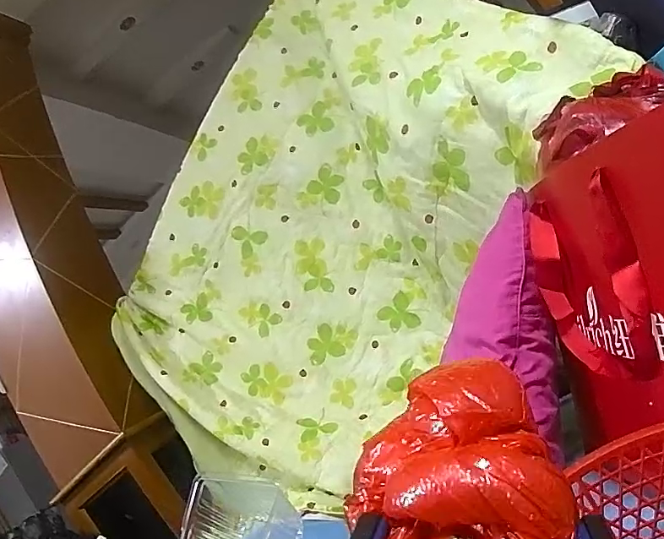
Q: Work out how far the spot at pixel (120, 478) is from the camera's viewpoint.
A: The range from the camera to the spot at pixel (120, 478) is 1.26 m.
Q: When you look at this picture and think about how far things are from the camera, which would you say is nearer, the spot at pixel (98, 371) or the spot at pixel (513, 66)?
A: Of the spot at pixel (98, 371) and the spot at pixel (513, 66), the lower depth value goes to the spot at pixel (513, 66).
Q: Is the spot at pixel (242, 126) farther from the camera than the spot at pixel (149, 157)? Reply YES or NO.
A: NO
